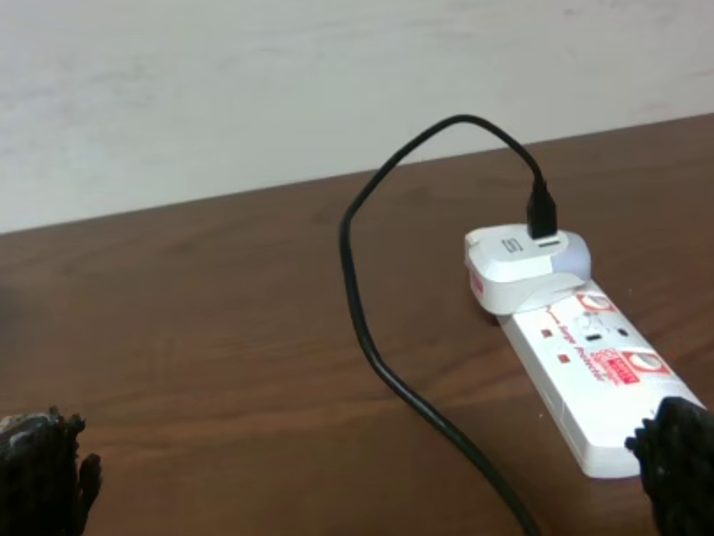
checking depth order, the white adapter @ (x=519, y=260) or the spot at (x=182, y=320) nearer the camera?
The white adapter @ (x=519, y=260) is in front.
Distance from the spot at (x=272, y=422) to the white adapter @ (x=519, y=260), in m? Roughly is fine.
About 0.17 m.
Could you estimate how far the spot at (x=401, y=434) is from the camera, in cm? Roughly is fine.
Roughly 32 cm from the viewpoint.
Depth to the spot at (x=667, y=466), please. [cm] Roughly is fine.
Approximately 8 cm.
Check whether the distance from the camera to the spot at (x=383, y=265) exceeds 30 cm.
yes
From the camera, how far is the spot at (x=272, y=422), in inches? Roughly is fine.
Depth: 13 in.
